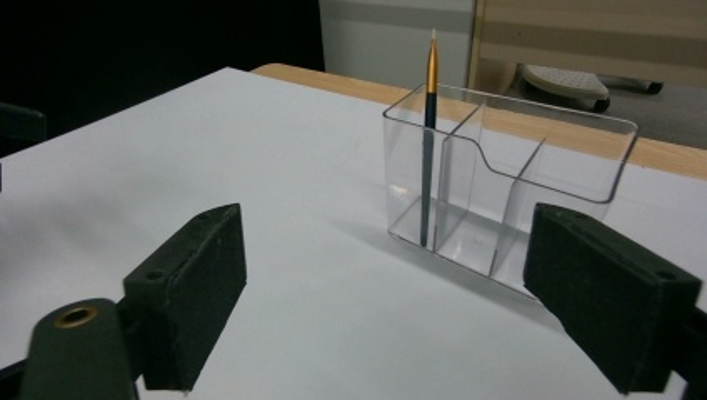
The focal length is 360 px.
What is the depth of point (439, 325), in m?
0.218
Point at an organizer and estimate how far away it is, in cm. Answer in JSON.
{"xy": [489, 185], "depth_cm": 19.8}
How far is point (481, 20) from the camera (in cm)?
128.9
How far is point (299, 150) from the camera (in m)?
0.390
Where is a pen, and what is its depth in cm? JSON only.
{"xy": [431, 95], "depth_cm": 24.0}
